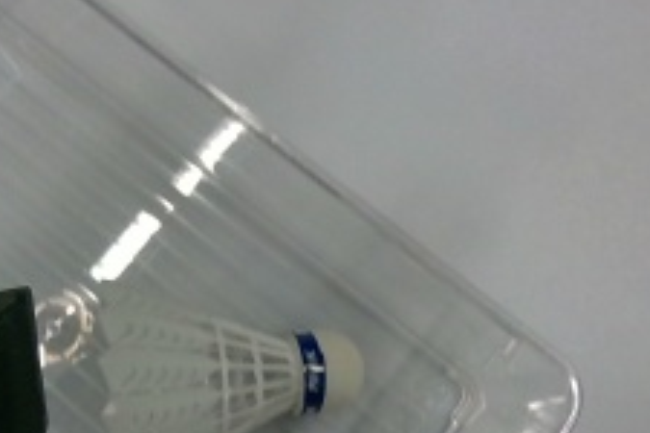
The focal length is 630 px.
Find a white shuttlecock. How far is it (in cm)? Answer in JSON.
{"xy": [203, 376], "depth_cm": 17.0}
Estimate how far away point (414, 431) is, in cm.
21.0
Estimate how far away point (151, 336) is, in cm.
16.6
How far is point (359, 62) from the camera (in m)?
0.23
